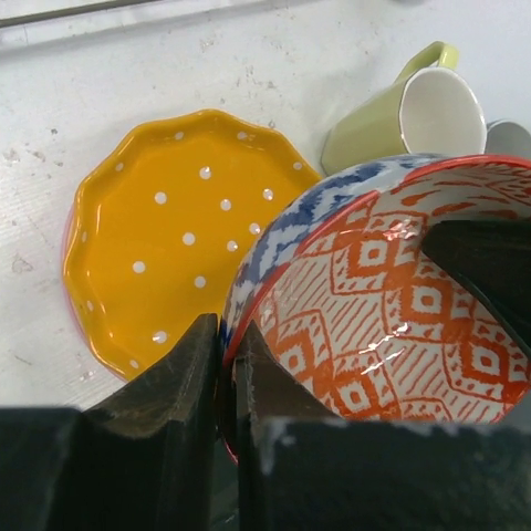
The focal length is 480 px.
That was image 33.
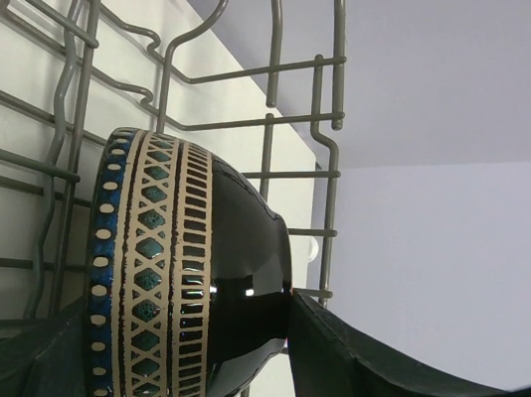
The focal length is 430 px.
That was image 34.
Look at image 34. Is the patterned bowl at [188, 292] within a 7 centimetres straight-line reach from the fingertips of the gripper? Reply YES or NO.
YES

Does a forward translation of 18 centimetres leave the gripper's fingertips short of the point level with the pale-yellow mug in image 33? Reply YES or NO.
YES

